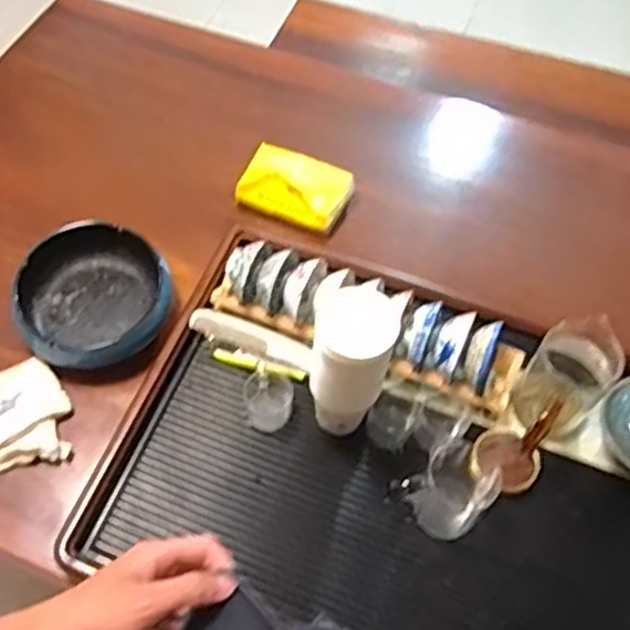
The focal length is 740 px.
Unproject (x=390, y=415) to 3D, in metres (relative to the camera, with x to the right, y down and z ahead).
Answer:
(0.093, 0.124, 0.927)

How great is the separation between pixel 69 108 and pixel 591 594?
99.3cm

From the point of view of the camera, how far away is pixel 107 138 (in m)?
1.144

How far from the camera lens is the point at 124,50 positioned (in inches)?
47.27

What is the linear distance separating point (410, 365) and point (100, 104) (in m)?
0.676

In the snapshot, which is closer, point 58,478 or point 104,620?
point 104,620

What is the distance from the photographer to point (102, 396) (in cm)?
93.6

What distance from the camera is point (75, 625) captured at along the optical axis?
1.416 ft

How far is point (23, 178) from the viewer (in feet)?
3.610

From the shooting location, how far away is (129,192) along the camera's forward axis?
3.689 feet

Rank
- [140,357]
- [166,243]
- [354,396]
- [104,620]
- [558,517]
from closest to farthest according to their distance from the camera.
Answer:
[104,620]
[354,396]
[558,517]
[140,357]
[166,243]

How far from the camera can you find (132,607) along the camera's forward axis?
0.435 m

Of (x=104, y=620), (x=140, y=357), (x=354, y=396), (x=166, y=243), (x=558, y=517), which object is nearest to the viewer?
(x=104, y=620)

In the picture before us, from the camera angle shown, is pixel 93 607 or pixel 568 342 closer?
pixel 93 607

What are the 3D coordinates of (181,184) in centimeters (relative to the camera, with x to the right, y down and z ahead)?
(-20.7, -20.3, 113.1)

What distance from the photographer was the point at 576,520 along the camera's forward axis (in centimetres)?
84.8

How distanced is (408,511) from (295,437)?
15.3cm

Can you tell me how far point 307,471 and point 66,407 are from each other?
31.2 centimetres

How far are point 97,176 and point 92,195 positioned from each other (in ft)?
0.108

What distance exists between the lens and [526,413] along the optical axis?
873 millimetres

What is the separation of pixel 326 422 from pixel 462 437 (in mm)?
154

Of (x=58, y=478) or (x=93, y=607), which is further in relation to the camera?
(x=58, y=478)

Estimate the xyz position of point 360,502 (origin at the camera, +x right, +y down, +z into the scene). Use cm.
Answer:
(5.2, 21.8, 86.6)
